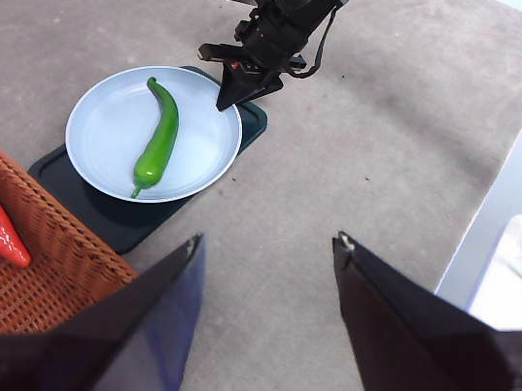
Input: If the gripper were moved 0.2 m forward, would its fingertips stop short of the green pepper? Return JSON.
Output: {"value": true}
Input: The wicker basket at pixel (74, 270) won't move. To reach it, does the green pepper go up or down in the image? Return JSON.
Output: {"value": "down"}
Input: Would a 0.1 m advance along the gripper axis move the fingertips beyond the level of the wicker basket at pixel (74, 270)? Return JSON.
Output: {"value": false}
